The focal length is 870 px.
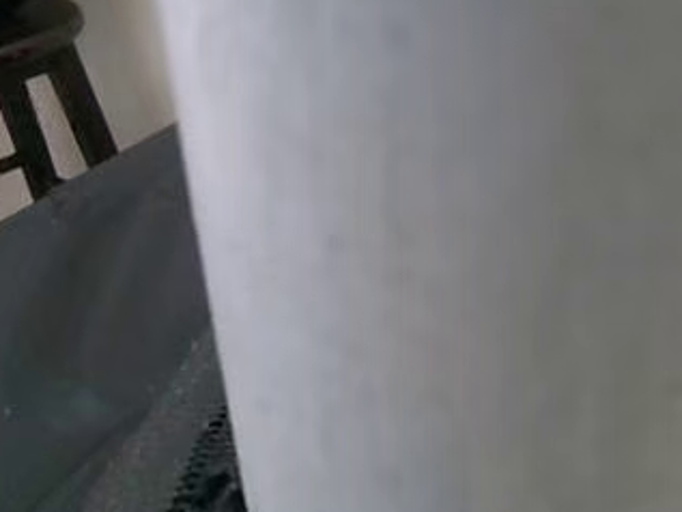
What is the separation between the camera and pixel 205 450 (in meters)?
0.066

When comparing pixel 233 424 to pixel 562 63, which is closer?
pixel 562 63

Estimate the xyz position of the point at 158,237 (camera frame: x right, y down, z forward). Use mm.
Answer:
(-73, -8, 359)

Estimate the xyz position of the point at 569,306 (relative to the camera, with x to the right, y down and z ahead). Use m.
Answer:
(0.012, 0.003, 0.045)

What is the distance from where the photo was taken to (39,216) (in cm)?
38.4

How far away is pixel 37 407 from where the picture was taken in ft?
0.934

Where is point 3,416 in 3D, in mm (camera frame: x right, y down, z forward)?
(-104, 49, 283)

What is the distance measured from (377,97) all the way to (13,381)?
0.917 feet

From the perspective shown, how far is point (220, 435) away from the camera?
0.067 meters

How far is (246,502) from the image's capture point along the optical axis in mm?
63

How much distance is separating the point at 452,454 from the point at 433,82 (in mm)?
22

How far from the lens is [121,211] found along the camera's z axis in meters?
0.380

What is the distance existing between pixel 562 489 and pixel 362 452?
12 mm

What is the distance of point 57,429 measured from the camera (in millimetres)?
275

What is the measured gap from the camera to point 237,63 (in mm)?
45

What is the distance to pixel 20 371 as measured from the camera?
30.0cm

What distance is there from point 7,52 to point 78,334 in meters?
0.655
